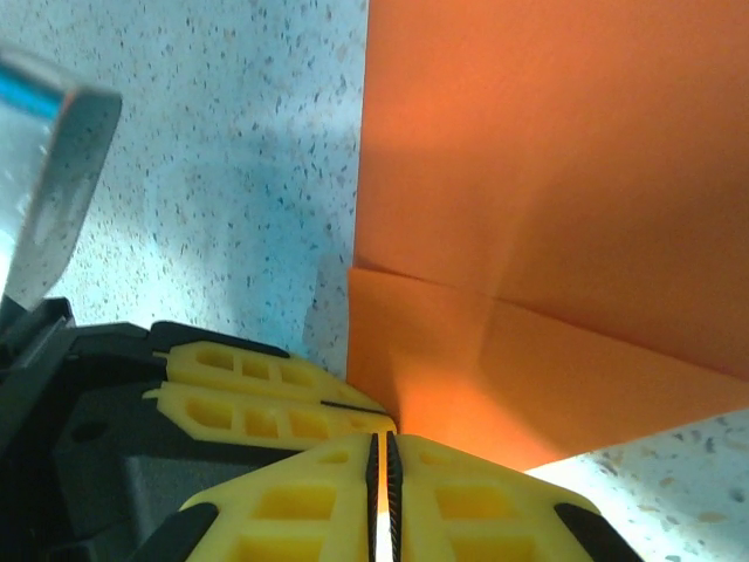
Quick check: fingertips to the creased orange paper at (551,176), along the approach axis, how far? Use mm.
24

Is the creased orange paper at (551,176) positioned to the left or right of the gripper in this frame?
right

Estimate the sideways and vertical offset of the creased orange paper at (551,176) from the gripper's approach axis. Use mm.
right: 34; up: 51

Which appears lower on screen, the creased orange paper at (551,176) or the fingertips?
the fingertips

